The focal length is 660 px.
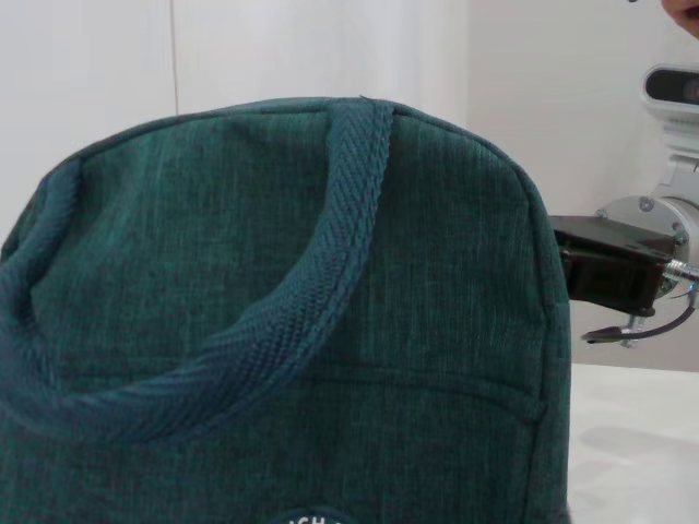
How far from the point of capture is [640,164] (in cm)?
144.4

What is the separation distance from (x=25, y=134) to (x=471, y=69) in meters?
1.238

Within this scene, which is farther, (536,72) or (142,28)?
(536,72)

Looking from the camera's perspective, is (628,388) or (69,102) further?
(628,388)

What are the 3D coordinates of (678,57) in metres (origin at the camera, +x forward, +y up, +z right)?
(1.399, 0.434, 0.701)

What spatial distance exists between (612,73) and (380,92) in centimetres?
67.3

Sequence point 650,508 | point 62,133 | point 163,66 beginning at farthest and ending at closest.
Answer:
point 163,66 > point 62,133 > point 650,508

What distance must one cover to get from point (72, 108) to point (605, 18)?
50.16 inches

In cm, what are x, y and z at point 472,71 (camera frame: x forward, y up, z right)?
(152.6, 44.2, 29.6)

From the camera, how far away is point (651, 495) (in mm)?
401

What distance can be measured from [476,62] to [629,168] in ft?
1.344

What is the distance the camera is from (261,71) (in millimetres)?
721

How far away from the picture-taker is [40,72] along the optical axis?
0.465 metres

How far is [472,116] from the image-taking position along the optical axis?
5.050 ft

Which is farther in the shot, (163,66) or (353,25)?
(353,25)

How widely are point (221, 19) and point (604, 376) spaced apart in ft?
1.702

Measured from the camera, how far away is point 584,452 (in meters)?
0.474

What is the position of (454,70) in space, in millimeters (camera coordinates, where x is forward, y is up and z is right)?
(1409, 411, 237)

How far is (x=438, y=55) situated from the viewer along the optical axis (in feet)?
4.261

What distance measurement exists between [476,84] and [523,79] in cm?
10.3

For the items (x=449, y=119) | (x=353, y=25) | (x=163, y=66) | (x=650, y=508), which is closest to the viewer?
(x=650, y=508)

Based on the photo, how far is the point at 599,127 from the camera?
4.791 ft

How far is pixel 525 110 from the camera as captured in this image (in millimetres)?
1502
